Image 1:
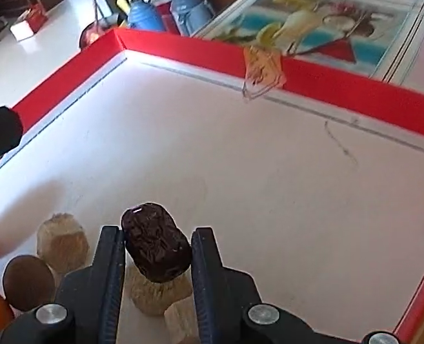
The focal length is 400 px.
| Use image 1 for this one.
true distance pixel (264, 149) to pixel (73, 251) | 4 in. |
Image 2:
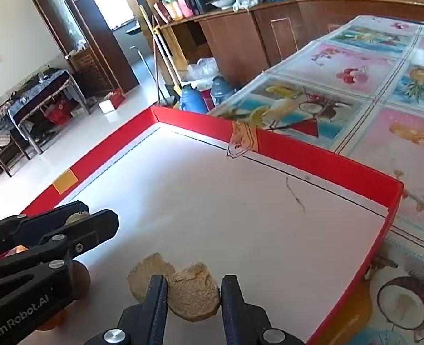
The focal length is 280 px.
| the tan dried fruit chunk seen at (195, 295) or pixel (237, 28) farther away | Pixel (237, 28). |
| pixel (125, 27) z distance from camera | 152 in. |
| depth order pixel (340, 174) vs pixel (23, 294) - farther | Pixel (340, 174). |
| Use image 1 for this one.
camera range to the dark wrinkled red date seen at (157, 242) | 4 in. |
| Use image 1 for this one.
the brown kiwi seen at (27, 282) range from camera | 6 in. |
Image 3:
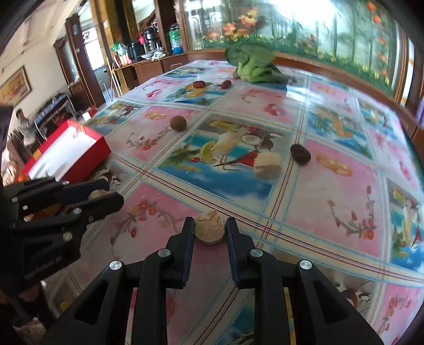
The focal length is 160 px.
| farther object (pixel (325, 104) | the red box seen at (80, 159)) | Pixel (325, 104). |
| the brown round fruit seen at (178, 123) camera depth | 8 in. |
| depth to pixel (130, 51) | 43 in. |
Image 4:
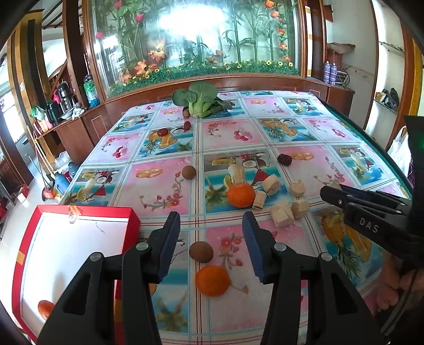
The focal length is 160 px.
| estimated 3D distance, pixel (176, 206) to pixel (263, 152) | 7 in. |
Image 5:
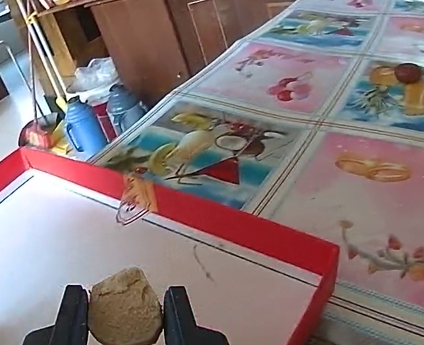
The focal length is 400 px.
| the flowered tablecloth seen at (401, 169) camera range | 10 in. |
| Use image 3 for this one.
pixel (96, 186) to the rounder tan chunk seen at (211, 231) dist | 5 in. |
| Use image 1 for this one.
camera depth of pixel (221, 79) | 9 in. |
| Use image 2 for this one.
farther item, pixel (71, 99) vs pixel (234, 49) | Pixel (71, 99). |
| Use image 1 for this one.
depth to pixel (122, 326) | 6 in. |
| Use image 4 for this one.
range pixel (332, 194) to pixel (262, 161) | 6 in. |
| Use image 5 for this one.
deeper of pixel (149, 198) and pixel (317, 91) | Pixel (317, 91). |
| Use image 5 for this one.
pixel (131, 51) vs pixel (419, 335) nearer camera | Pixel (419, 335). |
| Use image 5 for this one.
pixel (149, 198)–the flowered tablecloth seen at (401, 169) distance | 6 in. |
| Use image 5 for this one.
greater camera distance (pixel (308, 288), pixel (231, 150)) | Pixel (231, 150). |
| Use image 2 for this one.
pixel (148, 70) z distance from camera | 149 in. |
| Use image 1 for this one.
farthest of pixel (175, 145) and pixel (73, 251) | Pixel (175, 145). |
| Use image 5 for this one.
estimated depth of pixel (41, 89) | 89 in. |
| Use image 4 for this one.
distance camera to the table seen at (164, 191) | 10 in. |
